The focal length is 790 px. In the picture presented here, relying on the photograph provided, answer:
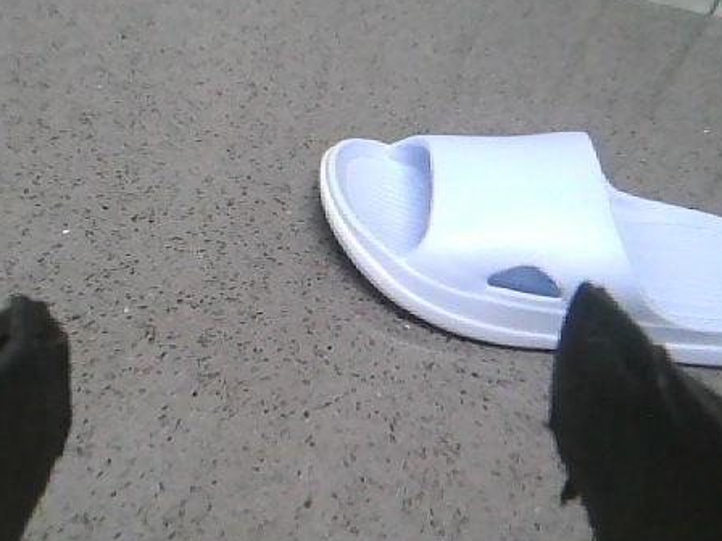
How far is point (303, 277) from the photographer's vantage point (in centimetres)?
34.4

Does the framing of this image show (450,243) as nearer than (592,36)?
Yes

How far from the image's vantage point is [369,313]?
34.0cm

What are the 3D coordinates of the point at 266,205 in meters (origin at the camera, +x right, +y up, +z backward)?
(-0.045, 0.031, -0.371)

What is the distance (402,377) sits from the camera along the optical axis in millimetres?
320

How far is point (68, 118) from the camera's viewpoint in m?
0.378

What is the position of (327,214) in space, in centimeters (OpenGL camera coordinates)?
(-1.5, 2.4, -34.7)

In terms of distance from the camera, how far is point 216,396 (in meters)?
0.291

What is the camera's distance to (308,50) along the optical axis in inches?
18.93

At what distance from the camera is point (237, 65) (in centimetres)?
44.9

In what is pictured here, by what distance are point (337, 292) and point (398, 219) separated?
0.044 m

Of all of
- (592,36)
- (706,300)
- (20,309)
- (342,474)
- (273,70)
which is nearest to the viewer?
(20,309)

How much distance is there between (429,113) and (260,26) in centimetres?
12.4

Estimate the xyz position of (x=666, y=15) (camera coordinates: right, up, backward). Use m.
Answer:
(0.256, 0.214, -0.659)

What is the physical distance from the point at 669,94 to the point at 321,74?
10.12 inches

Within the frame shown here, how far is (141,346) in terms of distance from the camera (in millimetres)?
298

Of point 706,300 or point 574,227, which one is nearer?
point 574,227

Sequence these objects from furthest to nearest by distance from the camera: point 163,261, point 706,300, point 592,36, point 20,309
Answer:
point 592,36 → point 706,300 → point 163,261 → point 20,309

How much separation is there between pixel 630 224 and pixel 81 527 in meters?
0.275

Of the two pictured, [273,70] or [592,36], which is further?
[592,36]

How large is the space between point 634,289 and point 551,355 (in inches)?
1.79

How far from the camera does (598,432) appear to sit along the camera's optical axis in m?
0.100

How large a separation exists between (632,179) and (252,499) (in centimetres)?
30.3
